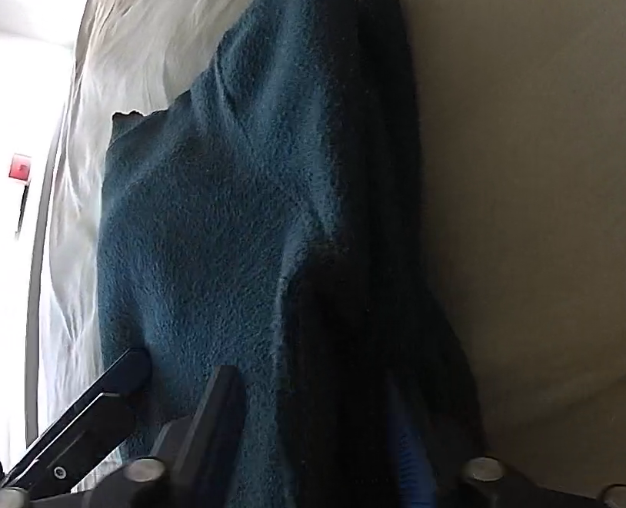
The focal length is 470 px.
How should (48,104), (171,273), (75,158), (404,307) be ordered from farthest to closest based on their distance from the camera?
(48,104)
(75,158)
(171,273)
(404,307)

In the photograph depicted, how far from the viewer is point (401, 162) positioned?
0.16 meters

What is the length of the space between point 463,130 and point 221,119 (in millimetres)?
126

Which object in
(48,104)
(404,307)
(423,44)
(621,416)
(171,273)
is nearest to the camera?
(621,416)

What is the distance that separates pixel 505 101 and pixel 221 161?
5.36 inches

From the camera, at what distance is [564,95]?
4.93 inches

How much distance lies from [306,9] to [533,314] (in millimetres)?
143

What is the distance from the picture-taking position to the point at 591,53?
0.388 feet

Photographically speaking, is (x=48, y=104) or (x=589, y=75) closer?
(x=589, y=75)

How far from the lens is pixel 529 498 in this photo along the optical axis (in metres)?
0.06

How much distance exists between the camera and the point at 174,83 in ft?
1.30

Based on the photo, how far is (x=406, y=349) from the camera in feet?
0.42

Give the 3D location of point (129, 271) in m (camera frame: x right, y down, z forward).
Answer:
(-0.112, 0.011, 0.275)

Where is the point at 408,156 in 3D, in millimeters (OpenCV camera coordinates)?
(33, -34, 161)

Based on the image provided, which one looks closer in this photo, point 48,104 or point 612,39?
point 612,39

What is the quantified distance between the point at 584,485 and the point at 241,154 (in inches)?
7.30

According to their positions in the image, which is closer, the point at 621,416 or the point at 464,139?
the point at 621,416

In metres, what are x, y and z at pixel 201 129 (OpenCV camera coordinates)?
(-0.061, -0.067, 0.247)

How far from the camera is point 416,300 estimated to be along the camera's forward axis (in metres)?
0.14

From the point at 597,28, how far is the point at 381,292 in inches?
4.23

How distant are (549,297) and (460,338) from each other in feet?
0.11

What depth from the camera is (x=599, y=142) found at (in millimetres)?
115

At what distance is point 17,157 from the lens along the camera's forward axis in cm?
226.5
